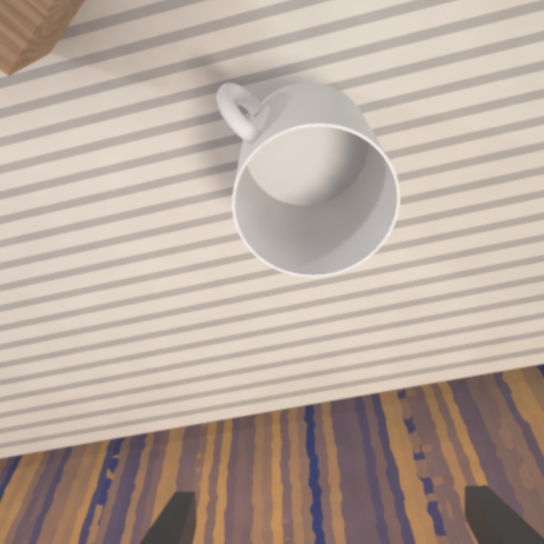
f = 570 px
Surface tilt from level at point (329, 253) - 89°
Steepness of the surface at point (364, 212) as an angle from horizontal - 89°
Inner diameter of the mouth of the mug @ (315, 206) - 95 mm
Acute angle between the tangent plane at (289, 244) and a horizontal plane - 89°
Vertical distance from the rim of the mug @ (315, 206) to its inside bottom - 101 mm
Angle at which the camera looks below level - 59°
